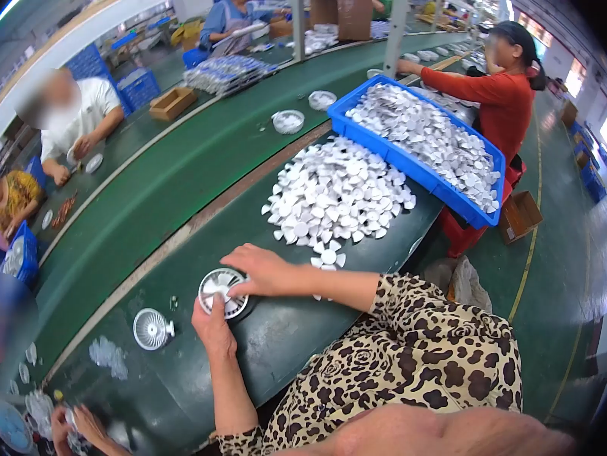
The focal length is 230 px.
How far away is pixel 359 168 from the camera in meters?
0.536

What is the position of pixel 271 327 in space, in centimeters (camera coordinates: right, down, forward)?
(-6.2, 19.7, 43.2)

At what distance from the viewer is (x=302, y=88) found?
2.651 ft

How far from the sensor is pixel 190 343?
15.92 inches

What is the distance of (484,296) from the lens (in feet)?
2.783

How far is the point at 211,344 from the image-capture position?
1.088ft

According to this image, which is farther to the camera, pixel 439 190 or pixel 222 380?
pixel 439 190

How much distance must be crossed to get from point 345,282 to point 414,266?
3.373 feet

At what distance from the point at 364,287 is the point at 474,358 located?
0.234 meters

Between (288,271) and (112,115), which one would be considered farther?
(112,115)

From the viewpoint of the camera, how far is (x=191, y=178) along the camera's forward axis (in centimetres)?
59.3

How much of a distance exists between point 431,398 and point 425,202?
0.514m

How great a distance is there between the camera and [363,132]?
594 mm

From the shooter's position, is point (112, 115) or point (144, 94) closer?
point (112, 115)

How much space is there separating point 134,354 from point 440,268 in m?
1.236

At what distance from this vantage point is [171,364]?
1.233ft

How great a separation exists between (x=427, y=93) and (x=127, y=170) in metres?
1.191

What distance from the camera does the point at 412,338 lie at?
0.809 ft

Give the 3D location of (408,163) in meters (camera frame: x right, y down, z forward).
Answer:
(0.285, -0.172, 0.568)

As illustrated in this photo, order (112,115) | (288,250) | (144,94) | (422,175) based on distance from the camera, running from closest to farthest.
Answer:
(288,250), (422,175), (112,115), (144,94)

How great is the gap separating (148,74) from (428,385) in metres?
2.984

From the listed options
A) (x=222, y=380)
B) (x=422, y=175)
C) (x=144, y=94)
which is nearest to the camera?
(x=222, y=380)

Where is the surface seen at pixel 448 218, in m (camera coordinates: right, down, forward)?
(0.785, -0.054, 1.087)
